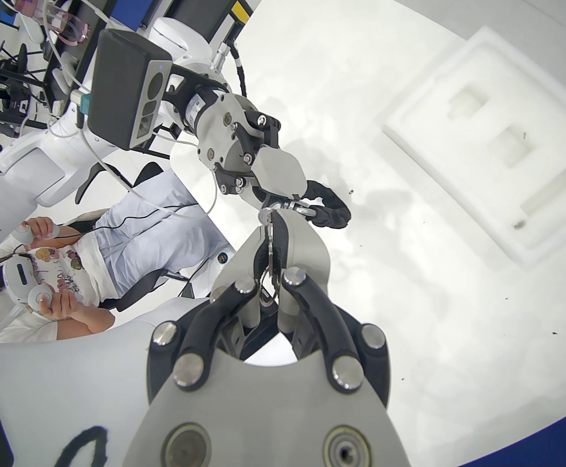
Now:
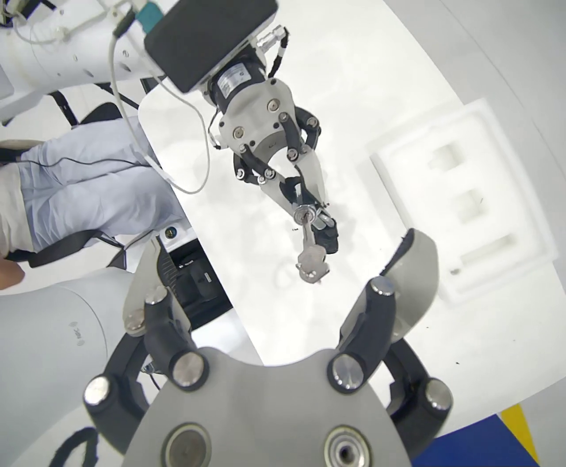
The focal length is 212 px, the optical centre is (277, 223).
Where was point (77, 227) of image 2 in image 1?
[147, 269]
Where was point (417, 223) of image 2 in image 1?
[455, 183]
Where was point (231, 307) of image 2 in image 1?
hidden
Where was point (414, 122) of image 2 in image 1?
[420, 79]
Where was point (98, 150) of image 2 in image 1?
[150, 202]
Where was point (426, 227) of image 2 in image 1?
[467, 185]
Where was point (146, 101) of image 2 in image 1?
[174, 151]
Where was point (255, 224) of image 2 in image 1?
hidden
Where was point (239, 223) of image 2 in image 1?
hidden
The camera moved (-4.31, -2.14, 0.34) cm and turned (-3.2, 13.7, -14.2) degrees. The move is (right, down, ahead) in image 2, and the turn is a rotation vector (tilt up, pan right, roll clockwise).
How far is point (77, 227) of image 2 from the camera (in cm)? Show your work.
Match in image 1: (147, 269)
Lens distortion: too large to triangulate
Estimated depth ≈ 61.3 cm
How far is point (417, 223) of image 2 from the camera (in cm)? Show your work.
Match in image 1: (455, 183)
Lens distortion: too large to triangulate
Estimated depth ≈ 36.4 cm
